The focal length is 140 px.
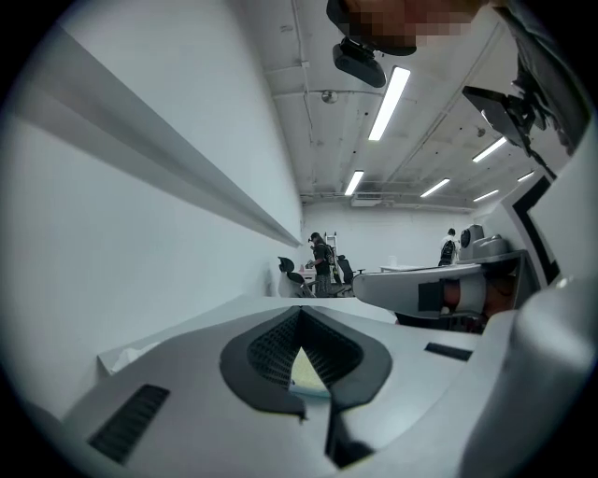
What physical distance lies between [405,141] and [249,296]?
13.227ft

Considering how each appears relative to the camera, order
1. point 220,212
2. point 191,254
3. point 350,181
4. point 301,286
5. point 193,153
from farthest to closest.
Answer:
point 350,181
point 301,286
point 220,212
point 191,254
point 193,153

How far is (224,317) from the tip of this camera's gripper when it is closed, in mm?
739

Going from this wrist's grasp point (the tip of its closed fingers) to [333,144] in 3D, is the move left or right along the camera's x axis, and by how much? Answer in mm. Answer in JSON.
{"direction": "right", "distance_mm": 705}

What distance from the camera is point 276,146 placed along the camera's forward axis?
5.482ft

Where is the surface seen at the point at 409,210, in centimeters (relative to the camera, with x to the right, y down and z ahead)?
(449.0, -114.1, 483.8)

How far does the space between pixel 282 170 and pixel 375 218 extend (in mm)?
4308

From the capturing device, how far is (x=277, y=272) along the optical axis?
2228mm

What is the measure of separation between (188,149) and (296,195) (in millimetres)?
3390

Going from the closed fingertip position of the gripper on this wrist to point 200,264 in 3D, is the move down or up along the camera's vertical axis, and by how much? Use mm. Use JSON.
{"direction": "down", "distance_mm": 88}

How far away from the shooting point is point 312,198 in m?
4.944

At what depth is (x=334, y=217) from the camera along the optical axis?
5.183 meters

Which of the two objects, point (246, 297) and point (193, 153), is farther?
point (246, 297)

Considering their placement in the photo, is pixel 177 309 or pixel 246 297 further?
pixel 246 297

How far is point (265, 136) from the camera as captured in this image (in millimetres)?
1272

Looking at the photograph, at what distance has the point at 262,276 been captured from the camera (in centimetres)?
155.3

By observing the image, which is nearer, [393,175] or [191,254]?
[191,254]

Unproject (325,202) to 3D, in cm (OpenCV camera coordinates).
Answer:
(101.9, -141.1, 531.1)

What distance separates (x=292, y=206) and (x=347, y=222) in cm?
284.0

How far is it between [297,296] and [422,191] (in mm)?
5849

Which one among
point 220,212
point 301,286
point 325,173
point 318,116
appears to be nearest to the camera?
point 220,212

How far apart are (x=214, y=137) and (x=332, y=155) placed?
3.059m

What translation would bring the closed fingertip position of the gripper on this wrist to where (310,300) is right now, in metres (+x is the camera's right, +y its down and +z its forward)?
(0.076, 0.402, 0.878)

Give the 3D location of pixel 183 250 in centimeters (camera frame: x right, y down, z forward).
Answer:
(-54.8, 5.8, 55.9)

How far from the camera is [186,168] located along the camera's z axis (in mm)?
544

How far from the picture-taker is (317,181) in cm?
404.7

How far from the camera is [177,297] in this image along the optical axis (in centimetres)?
49.7
